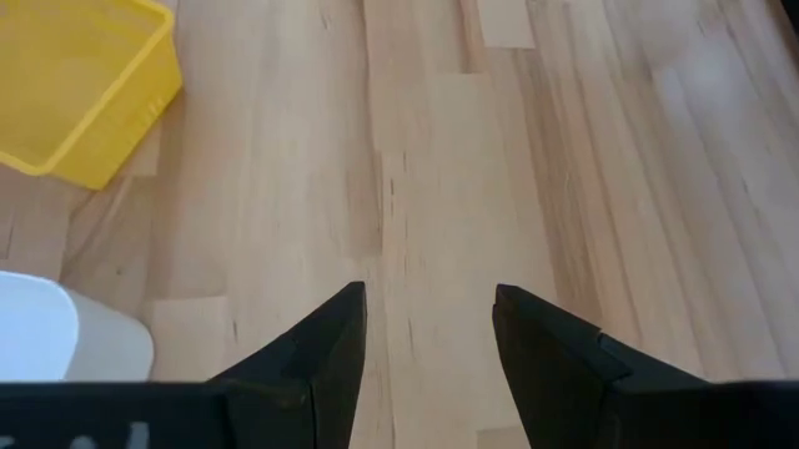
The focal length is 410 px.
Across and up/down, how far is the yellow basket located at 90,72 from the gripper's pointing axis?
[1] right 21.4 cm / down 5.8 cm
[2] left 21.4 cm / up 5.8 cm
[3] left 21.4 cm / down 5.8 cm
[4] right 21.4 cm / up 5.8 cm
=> 2
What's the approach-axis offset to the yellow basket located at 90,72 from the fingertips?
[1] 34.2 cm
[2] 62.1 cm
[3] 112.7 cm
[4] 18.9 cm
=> 4
